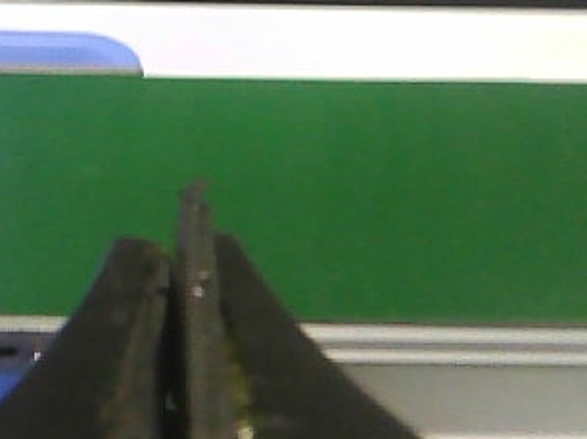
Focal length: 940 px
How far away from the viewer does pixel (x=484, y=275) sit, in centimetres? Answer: ~38.1 cm
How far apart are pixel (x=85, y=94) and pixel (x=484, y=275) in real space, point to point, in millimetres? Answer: ~193 mm
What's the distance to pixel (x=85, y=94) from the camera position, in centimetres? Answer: ~43.2 cm
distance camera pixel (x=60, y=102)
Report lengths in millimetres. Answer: ~425 mm
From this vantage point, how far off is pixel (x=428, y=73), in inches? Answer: ~22.8 in
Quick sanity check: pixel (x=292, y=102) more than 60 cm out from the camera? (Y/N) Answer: N
